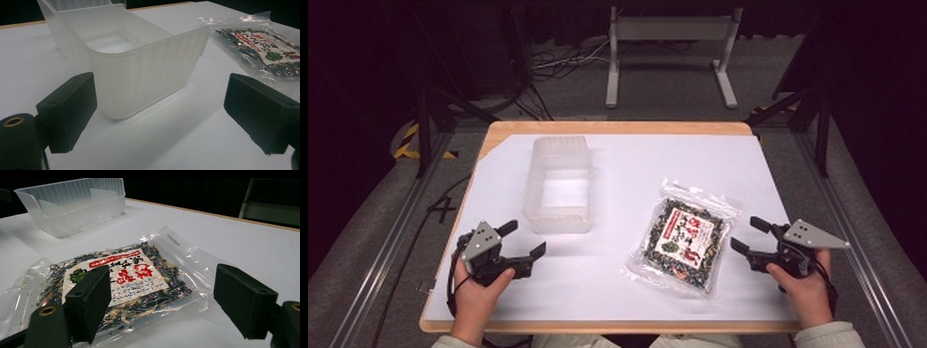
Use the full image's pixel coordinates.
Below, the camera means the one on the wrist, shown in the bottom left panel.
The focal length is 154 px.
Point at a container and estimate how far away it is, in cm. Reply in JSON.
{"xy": [70, 205], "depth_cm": 44.8}
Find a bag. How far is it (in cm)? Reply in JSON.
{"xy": [117, 280], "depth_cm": 19.0}
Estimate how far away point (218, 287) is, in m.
0.10
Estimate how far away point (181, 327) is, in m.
0.16
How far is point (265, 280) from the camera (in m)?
0.20
